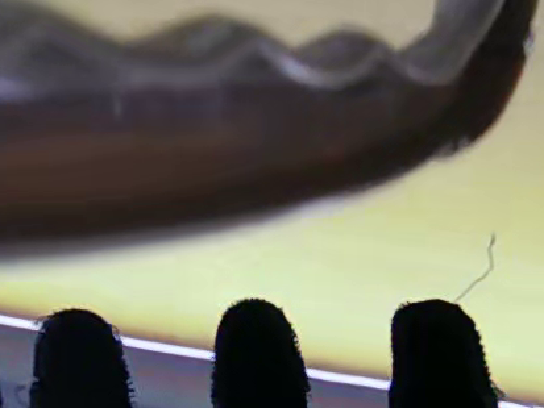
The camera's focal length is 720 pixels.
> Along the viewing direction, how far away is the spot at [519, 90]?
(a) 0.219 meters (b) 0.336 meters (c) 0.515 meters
(b)
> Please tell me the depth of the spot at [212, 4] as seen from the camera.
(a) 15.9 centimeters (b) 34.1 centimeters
(b)
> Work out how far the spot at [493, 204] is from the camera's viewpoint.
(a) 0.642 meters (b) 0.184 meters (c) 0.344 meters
(c)
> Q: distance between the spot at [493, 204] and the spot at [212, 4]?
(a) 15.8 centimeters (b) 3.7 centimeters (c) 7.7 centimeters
(a)
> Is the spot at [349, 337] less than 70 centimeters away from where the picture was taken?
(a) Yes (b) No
(a)
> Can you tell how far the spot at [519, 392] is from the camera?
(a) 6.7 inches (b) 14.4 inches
(b)
